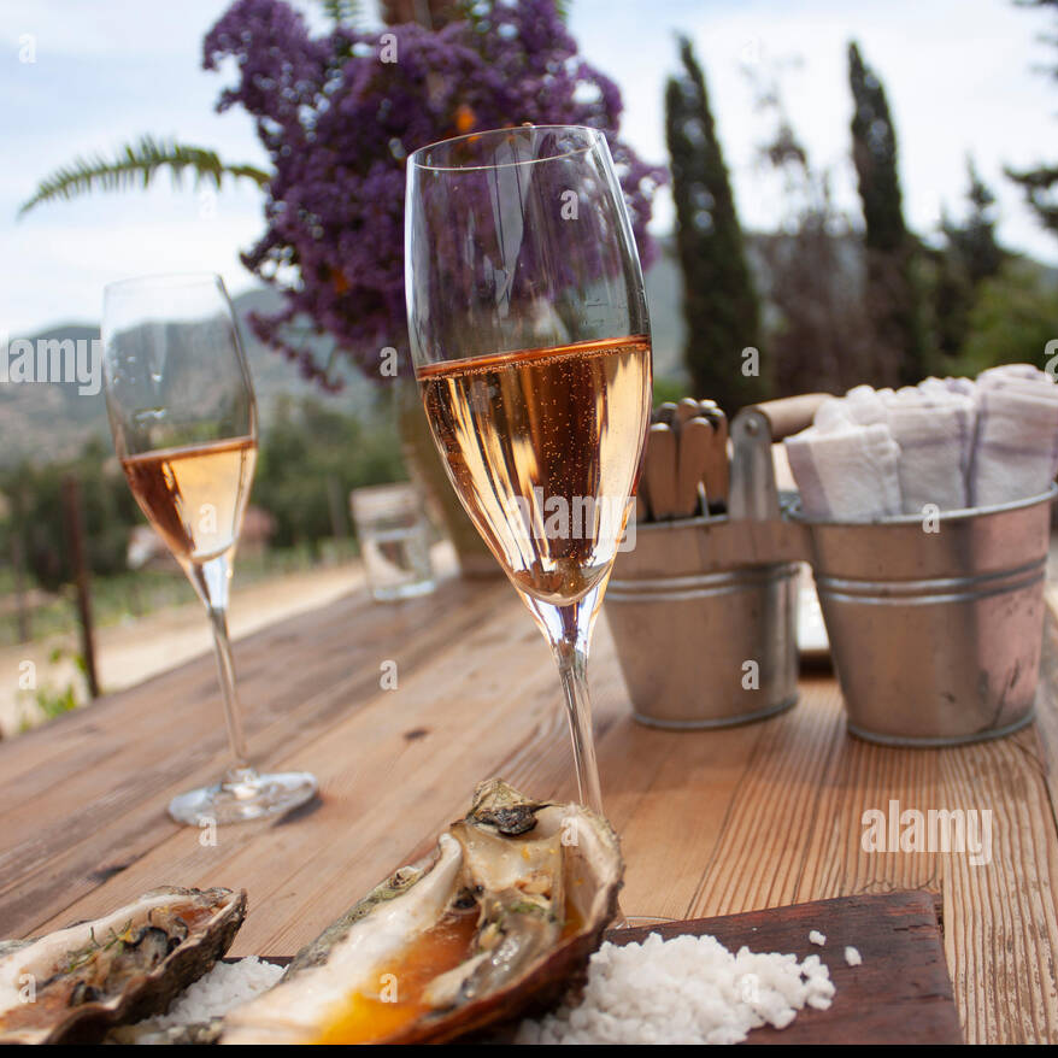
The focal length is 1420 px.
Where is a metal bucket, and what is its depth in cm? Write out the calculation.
Location: (936, 618)
Opposite edges: (889, 744), (977, 509)
Size in the image = √((977 − 889)² + (744 − 509)²) = 251 px
Physical size ≈ 10.6 cm
Distance from the camera = focal length × physical size ÷ size in the image = 1420 × 10.6 ÷ 251 = 60.0 cm
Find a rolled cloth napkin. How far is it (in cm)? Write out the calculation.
Location: (1018, 434)
Opposite edges: (1003, 501), (1034, 368)
Size in the image = √((1034 − 1003)² + (501 − 368)²) = 137 px
Physical size ≈ 5.9 cm
Distance from the camera = focal length × physical size ÷ size in the image = 1420 × 5.9 ÷ 137 = 61.2 cm
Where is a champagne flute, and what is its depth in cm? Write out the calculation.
Location: (533, 365)
Opposite edges: (504, 130), (598, 812)
Size in the image = √((598 − 504)² + (812 − 130)²) = 688 px
Physical size ≈ 20.4 cm
Distance from the camera = focal length × physical size ÷ size in the image = 1420 × 20.4 ÷ 688 = 42.1 cm
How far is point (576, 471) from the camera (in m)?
0.42
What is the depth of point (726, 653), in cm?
65.8
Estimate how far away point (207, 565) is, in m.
0.61
